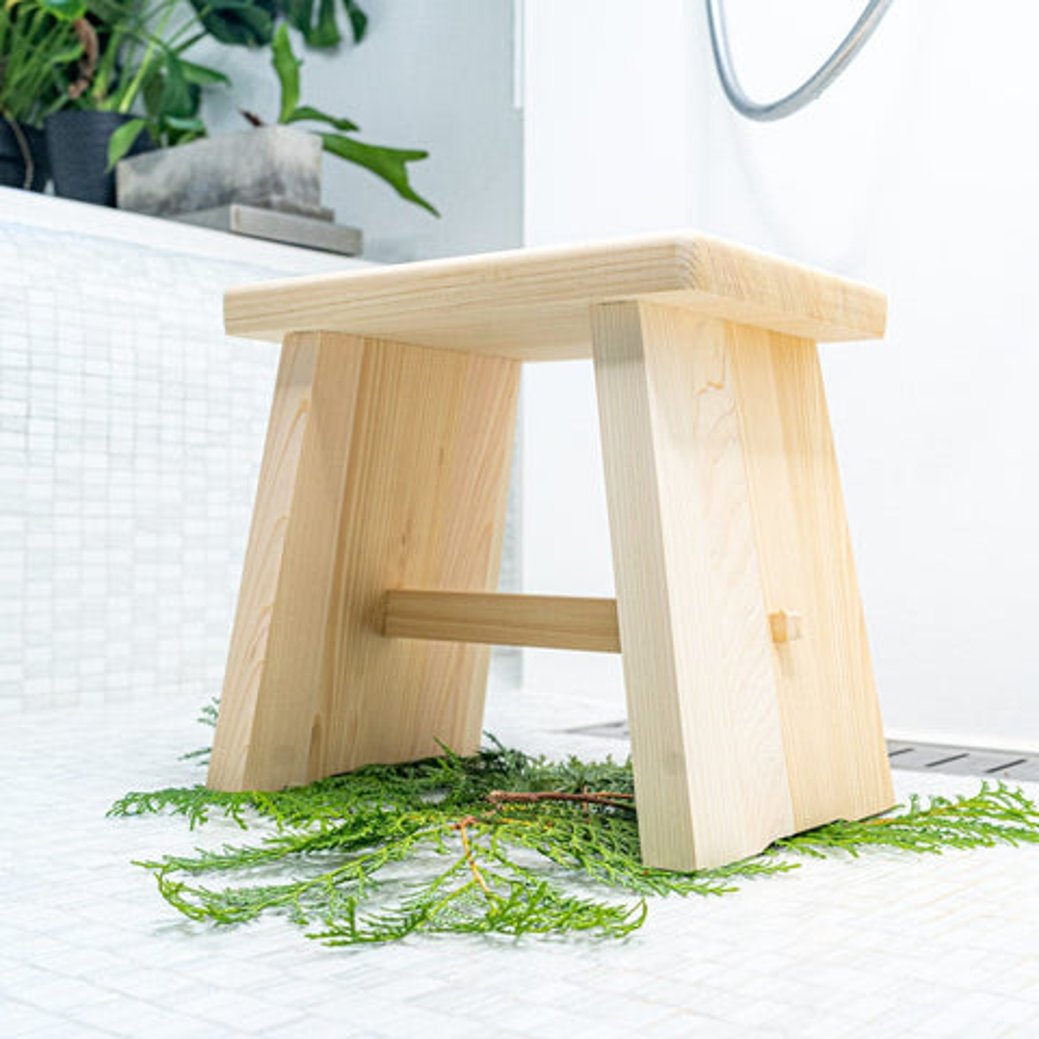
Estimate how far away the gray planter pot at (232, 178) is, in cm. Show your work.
Edges: (115, 172), (322, 171)
Actual span ≈ 26.4 cm
Span in the image = √((322 − 115)² + (172 − 171)²) = 207 px
Focal length ≈ 1350 px
Depth = focal length × actual span ÷ span in the image = 1350 × 26.4 ÷ 207 = 172.2 cm
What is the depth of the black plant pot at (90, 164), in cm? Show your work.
Edges: (45, 147), (151, 147)
Actual span ≈ 13.7 cm
Span in the image = 151 − 45 = 106 px
Depth = focal length × actual span ÷ span in the image = 1350 × 13.7 ÷ 106 = 174.5 cm
